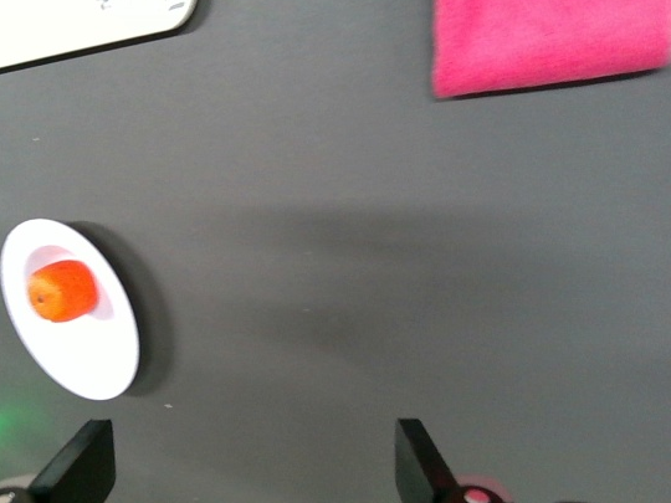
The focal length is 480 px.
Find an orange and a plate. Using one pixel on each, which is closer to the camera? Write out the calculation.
Orange: pixel (62, 290), depth: about 50.4 cm
Plate: pixel (90, 352), depth: about 57.3 cm
Comparison: 50.4 < 57.3
Closer: orange
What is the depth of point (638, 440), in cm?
32.3
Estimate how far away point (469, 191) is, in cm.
32.5
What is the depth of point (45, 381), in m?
0.69
